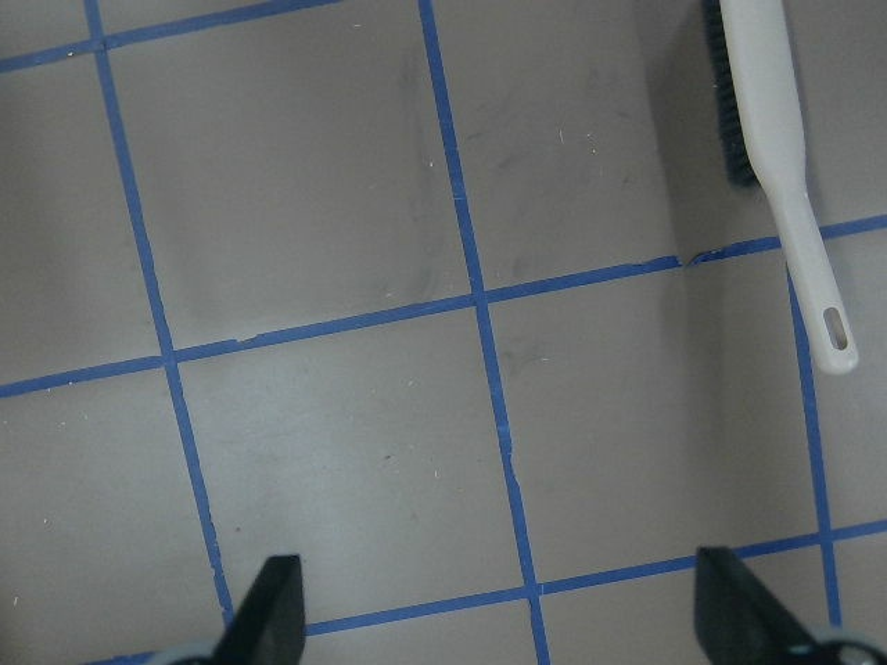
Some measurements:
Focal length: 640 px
> In the camera on the hand, the brush handle near column 833, row 345 is how much up or down from the gripper center line? Round it.
Moving 1 in up aligns it.
> Sideways adjustment for the brush handle near column 833, row 345? Round it.
For the brush handle near column 833, row 345: 9 in to the right.
> How far must I push the gripper forward so the fingertips line up with the brush handle near column 833, row 345? Round it.
The brush handle near column 833, row 345 is 10 in ahead.
